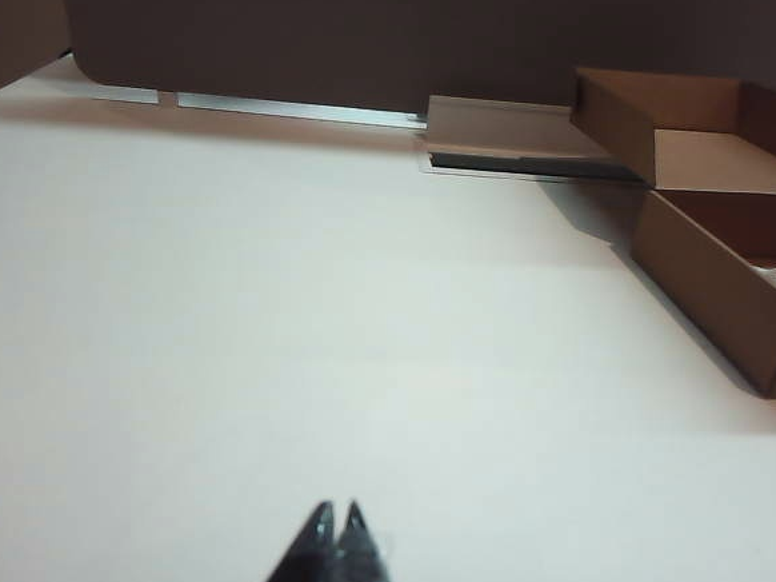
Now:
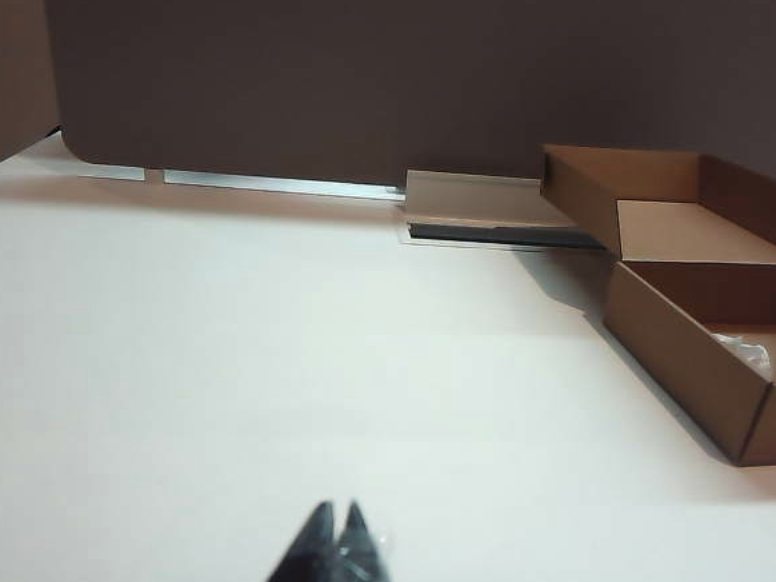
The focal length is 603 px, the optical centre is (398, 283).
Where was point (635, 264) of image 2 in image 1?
[669, 193]
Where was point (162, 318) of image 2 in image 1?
[177, 241]
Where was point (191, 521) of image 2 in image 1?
[209, 437]
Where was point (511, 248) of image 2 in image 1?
[535, 179]
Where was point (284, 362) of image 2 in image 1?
[302, 287]
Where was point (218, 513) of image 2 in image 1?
[236, 430]
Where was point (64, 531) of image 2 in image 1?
[83, 444]
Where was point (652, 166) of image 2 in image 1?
[690, 92]
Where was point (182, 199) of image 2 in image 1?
[196, 123]
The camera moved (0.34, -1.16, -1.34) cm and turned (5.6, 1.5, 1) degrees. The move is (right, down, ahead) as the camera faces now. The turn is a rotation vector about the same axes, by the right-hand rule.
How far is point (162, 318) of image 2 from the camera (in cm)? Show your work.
In image 1: (177, 241)
Lens distortion: small
Without the rotation = (177, 241) rotated by (-5.6, -1.5, -1) degrees = (159, 304)
Shift in y = 304 - 318 = -14 px
Pixels from centre = 304 - 283 = 21 px
Depth = (focal length * move down - pixels from centre * move ahead) / shift = (603 * (-1.16) - 21 * (-1.34)) / (-14) = (-699.48 - (-28.14)) / (-14) = -671.34 / (-14) = 48.0 cm
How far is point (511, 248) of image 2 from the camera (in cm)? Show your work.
In image 1: (535, 179)
Lens distortion: small
Without the rotation = (535, 179) rotated by (-5.6, -1.5, -1) degrees = (516, 237)
Shift in y = 237 - 248 = -11 px
Pixels from centre = 237 - 283 = -46 px
Depth = (focal length * move down - pixels from centre * move ahead) / shift = (603 * (-1.16) - (-46) * (-1.34)) / (-11) = (-699.48 - 61.64) / (-11) = -761.12 / (-11) = 69.2 cm
